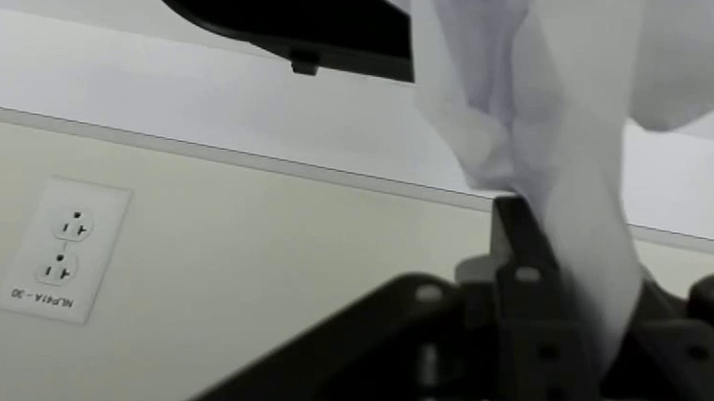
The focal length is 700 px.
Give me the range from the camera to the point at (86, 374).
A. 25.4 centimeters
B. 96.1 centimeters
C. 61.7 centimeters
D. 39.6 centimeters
C
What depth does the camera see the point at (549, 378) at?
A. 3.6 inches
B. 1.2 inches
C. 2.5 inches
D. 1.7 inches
A
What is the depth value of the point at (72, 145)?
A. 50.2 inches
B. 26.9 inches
B
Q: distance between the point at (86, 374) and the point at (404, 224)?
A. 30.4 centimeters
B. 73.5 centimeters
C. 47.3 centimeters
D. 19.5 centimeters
A
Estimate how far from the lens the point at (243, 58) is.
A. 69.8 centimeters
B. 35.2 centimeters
A
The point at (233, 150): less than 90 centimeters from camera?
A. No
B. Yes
B
